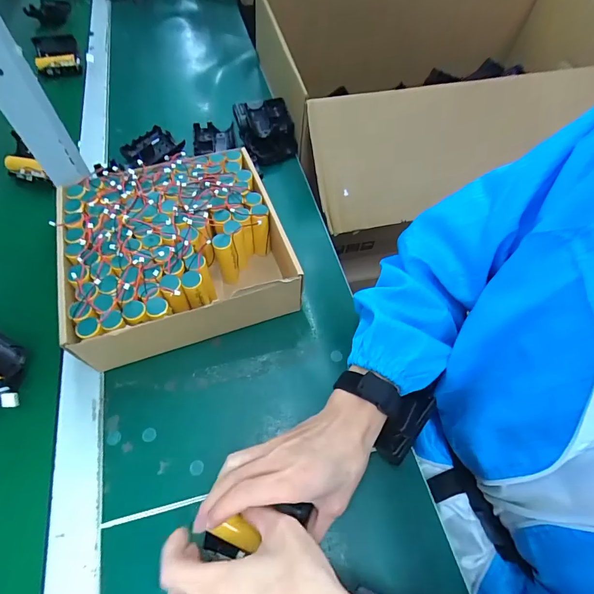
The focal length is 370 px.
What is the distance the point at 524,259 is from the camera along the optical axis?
0.884ft

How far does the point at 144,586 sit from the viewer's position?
0.308 metres

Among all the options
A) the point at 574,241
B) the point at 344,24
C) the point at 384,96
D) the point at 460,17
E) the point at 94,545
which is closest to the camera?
the point at 574,241

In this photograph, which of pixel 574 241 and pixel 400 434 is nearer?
pixel 574 241

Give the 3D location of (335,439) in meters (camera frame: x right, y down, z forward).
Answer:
(0.032, 0.118, 0.303)

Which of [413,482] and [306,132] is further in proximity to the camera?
[306,132]

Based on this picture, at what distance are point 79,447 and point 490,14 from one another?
1540 millimetres

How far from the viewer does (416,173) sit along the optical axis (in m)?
0.650

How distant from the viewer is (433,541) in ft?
1.067

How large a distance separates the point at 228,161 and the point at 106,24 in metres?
0.733

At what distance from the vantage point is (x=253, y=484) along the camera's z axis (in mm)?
272

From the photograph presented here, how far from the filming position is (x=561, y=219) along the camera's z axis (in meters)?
0.243

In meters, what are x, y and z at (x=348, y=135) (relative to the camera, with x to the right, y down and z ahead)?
(0.077, -0.243, 0.550)

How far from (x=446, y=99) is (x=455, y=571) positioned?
568 millimetres

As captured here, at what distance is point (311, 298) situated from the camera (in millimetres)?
450

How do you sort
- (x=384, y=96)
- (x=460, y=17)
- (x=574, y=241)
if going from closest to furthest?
(x=574, y=241) → (x=384, y=96) → (x=460, y=17)

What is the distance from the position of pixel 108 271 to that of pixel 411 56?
1.199m

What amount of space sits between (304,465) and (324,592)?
3.06 inches

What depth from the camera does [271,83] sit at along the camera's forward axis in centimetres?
82.4

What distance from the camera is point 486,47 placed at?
1283 millimetres

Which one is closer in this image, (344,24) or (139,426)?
(139,426)

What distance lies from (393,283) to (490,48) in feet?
4.578

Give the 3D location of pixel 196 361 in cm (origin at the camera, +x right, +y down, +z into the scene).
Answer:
(-11.2, 7.2, 41.1)
